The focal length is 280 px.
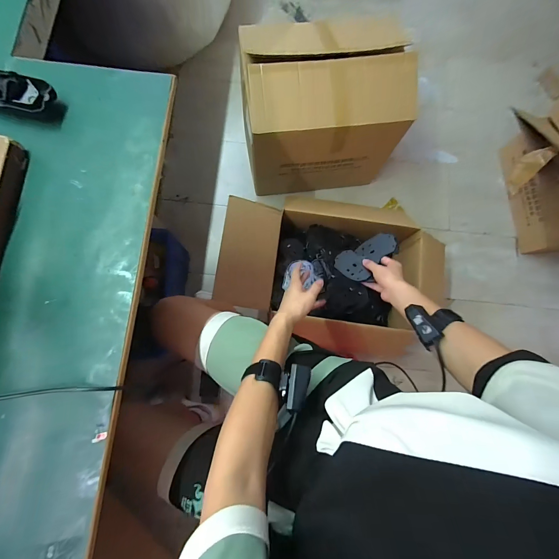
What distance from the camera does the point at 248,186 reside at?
1202 mm

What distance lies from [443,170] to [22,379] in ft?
4.82

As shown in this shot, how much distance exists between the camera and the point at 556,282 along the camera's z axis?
1.35 meters

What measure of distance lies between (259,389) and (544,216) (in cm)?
133.4

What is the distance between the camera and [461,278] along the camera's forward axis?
3.818 ft

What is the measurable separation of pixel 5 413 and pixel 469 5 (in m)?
2.26

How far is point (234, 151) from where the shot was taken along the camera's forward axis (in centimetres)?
120.9

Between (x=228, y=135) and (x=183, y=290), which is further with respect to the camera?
(x=228, y=135)

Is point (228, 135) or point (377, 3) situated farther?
point (377, 3)

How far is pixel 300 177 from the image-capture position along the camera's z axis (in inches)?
43.61

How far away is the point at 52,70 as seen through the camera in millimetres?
449

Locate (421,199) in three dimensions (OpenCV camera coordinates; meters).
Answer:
(0.644, -0.363, 1.287)

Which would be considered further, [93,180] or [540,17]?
[540,17]

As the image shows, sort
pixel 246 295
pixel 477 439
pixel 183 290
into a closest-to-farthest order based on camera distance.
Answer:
pixel 477 439 → pixel 246 295 → pixel 183 290

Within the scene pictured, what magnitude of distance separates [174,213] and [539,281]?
5.740ft

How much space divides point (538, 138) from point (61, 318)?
138.2 cm

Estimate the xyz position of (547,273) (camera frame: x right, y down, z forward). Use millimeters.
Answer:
(1268, -29, 1345)

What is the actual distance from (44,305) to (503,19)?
216.7cm

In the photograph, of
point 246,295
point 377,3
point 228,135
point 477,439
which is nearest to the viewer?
point 477,439

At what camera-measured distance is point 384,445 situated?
11.83 inches

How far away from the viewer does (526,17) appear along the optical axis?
1.34 meters

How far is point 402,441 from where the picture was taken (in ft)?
0.95

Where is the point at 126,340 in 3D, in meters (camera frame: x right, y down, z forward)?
(-0.202, 0.080, 0.376)
